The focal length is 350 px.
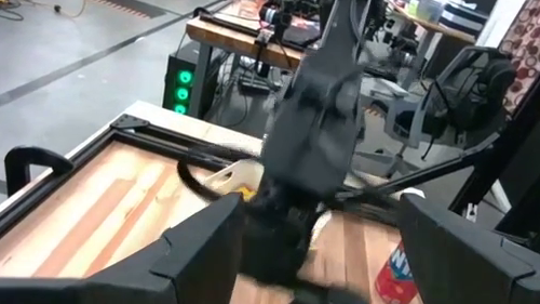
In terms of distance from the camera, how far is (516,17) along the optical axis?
3.24m

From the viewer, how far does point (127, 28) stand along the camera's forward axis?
394.0 centimetres

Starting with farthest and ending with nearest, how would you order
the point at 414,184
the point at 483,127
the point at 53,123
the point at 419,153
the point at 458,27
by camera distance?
the point at 458,27, the point at 419,153, the point at 53,123, the point at 483,127, the point at 414,184

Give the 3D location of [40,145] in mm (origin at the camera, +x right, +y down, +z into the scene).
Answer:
(-1267, -36, 2015)

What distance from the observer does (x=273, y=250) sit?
0.23 m

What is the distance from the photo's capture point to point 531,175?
220.8cm

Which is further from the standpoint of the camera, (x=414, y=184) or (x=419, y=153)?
(x=419, y=153)

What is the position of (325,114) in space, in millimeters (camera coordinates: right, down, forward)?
(40, -27, 246)

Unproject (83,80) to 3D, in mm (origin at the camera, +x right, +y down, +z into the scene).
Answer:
(-1412, -543, 2748)

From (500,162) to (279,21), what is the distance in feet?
4.00

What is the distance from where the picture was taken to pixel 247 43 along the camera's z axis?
164.8 centimetres

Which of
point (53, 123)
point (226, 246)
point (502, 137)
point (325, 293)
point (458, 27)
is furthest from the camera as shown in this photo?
point (458, 27)

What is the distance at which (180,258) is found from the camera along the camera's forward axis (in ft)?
0.22

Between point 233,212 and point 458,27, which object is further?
point 458,27

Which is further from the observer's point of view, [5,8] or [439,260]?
[5,8]

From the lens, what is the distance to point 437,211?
87 mm

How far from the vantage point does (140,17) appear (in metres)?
4.34

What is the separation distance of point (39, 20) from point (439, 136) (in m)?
3.72

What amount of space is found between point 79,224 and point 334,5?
47.7cm

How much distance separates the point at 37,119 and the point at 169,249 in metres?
2.56

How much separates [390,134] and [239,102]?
1.20 m

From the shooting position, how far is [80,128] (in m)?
2.25

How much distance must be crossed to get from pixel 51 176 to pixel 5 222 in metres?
0.11
